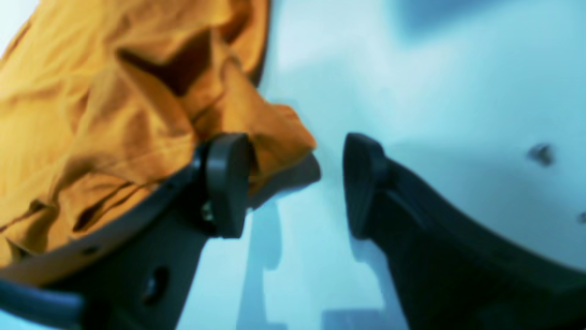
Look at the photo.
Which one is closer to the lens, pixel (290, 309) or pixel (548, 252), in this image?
pixel (548, 252)
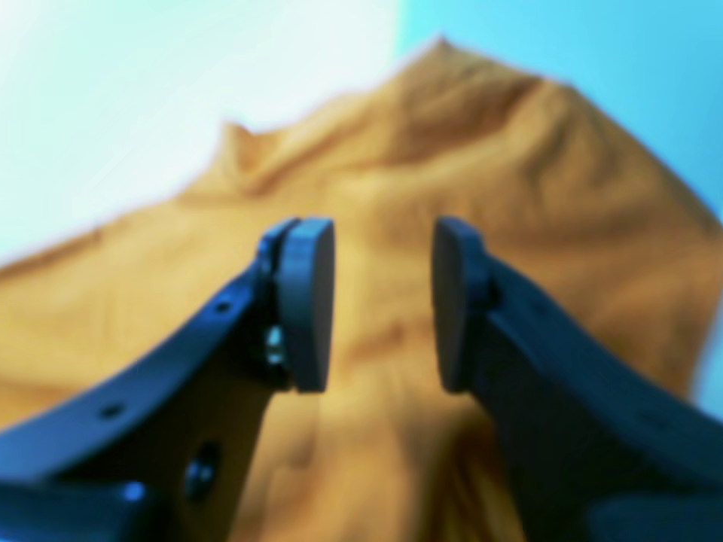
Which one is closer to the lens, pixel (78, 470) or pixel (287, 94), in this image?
pixel (78, 470)
